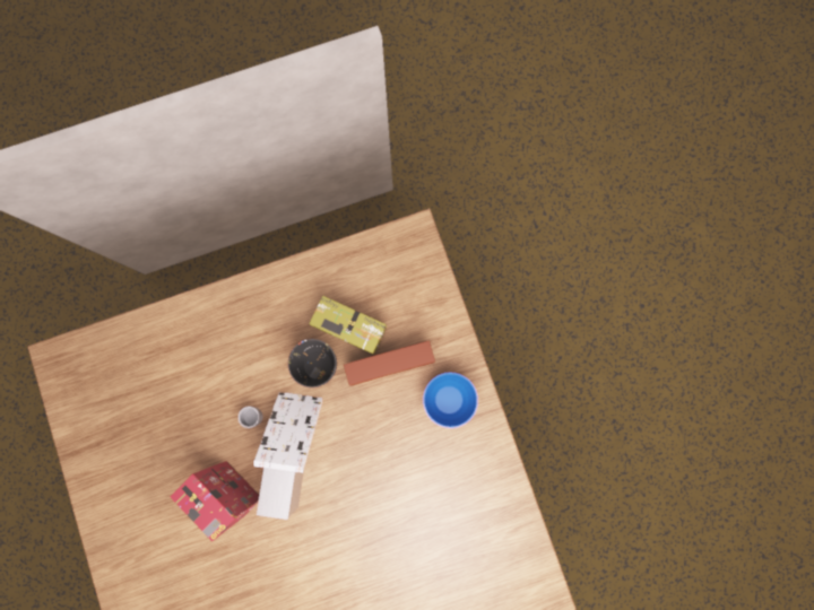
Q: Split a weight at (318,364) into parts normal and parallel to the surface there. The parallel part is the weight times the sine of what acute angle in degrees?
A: 0
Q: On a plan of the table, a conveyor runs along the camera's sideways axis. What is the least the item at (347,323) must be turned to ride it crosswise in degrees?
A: 65
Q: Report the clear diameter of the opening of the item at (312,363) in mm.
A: 74
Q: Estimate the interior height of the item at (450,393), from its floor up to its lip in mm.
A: 44
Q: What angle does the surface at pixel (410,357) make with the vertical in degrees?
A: 90
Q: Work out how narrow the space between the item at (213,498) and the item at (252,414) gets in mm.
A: 67
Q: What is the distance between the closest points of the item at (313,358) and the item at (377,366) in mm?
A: 10
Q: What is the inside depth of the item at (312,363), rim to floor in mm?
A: 71
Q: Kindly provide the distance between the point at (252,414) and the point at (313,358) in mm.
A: 137
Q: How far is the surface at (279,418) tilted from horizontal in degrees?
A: 47
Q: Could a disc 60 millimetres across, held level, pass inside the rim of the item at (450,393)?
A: Yep
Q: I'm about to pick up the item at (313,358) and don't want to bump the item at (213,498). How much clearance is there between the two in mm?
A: 180
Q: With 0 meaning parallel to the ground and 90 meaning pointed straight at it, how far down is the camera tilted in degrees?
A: 83
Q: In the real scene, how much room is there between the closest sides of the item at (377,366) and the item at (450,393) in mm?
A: 23
